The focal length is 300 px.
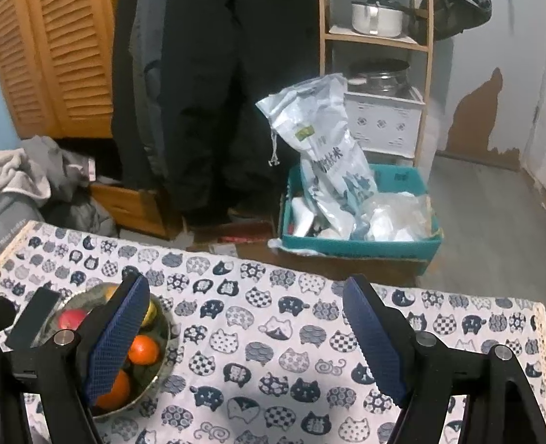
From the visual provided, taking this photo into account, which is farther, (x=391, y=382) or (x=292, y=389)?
(x=292, y=389)

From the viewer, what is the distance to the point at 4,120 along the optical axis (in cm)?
84.0

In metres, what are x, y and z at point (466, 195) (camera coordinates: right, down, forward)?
(0.964, -0.112, 1.250)

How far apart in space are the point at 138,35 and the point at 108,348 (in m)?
0.685

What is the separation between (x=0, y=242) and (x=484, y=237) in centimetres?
166.4

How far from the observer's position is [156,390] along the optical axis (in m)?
0.341

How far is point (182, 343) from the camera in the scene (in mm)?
402

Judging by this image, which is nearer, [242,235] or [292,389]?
[292,389]

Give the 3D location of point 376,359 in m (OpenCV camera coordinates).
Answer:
(0.034, 0.045, 0.086)

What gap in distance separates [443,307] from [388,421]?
0.201 meters

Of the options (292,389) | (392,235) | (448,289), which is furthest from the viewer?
(448,289)

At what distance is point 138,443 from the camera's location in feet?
0.880

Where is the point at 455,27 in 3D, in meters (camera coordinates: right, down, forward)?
(0.522, -0.515, 0.576)

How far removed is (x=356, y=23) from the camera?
661 mm

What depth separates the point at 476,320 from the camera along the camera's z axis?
0.391 meters

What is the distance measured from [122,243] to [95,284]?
0.101 meters

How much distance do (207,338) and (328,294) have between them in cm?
19.7

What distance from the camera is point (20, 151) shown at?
58.1 cm

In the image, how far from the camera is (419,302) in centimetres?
43.2

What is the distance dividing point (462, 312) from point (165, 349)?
1.533 feet

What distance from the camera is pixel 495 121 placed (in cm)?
128.0

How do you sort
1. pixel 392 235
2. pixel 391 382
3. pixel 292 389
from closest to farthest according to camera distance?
pixel 391 382 < pixel 292 389 < pixel 392 235
